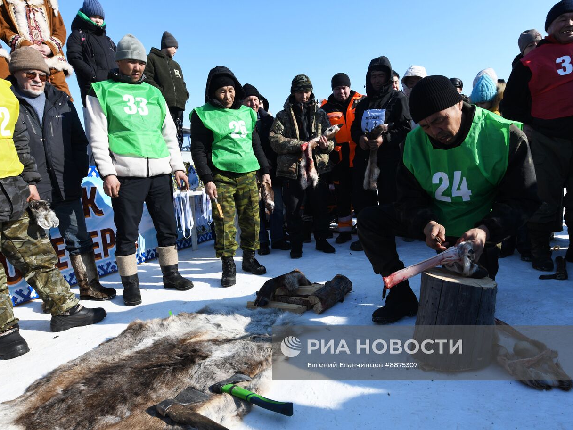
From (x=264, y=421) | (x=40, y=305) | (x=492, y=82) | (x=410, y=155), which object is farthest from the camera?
(x=492, y=82)

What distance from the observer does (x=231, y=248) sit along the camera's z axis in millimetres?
4049

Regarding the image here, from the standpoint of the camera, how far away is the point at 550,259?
3979 mm

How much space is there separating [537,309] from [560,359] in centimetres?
82

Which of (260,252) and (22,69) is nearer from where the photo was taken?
(22,69)

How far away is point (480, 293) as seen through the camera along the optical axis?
6.73 ft

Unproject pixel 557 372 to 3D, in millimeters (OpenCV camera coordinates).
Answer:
(1408, 821, 1982)

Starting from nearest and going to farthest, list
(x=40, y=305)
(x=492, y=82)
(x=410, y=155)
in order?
(x=410, y=155), (x=40, y=305), (x=492, y=82)

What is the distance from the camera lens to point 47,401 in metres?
1.83

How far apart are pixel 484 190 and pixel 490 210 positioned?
0.58ft

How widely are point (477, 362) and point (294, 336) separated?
3.67 feet

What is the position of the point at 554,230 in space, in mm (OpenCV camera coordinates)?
(2765, 163, 3933)

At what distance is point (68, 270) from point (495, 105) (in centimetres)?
555

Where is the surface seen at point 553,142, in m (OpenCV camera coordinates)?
(2.66, -0.73, 3.80)

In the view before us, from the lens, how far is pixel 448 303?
2.11 metres

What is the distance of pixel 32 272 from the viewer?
9.00ft

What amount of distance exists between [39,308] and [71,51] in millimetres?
3200

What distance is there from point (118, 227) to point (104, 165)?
59cm

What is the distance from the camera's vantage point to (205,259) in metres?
5.19

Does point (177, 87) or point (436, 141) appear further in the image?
point (177, 87)

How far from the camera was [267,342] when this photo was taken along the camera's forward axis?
8.03ft

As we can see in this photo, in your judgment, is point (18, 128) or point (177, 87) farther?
point (177, 87)

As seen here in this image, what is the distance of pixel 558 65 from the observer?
12.1 ft
